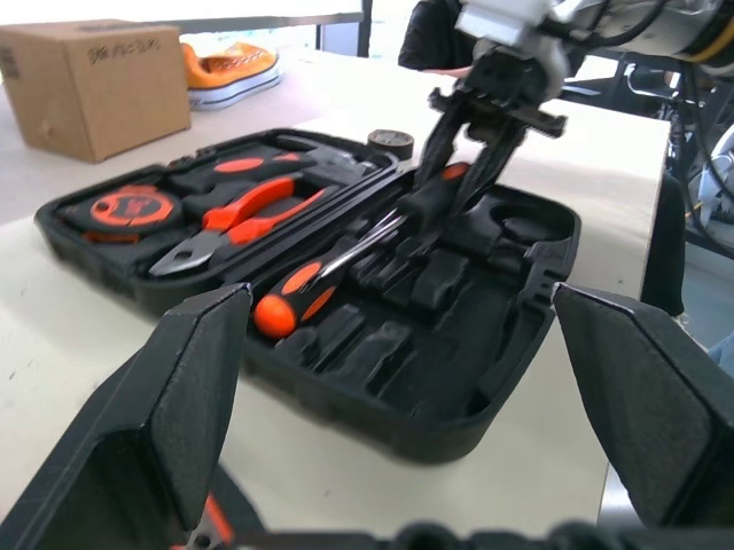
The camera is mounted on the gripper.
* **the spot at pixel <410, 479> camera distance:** 17.3 centimeters.
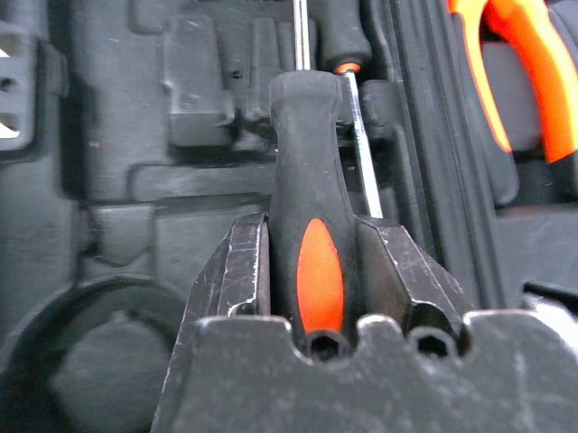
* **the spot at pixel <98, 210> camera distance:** 10.9 centimeters.
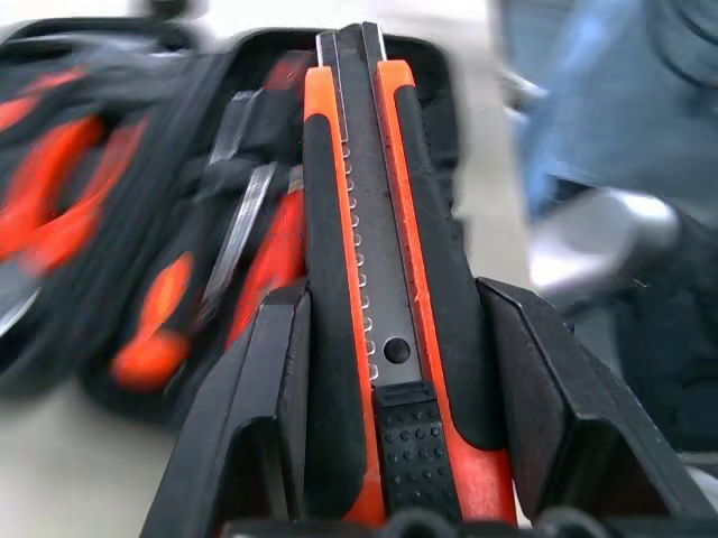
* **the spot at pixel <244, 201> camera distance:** 20.5 centimeters.
